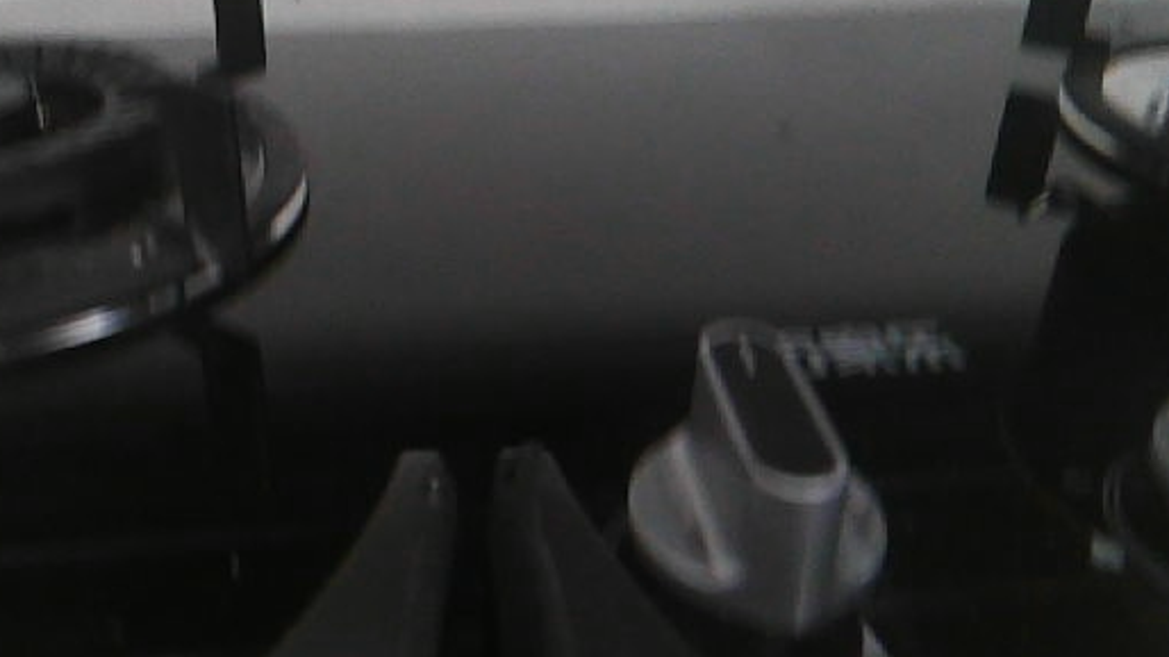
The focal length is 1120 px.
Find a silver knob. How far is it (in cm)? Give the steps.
Position in the image: (756, 519)
Endpoints: (713, 607), (817, 398)
Size in pixels = √((817 − 713)² + (607 − 398)²) = 233 px
True size ≈ 3.7 cm
Depth = focal length × true size / size in pixels = 1120 × 3.7 / 233 = 17.8 cm
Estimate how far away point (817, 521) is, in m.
0.163
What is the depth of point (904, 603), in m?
0.191
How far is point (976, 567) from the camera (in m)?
0.199
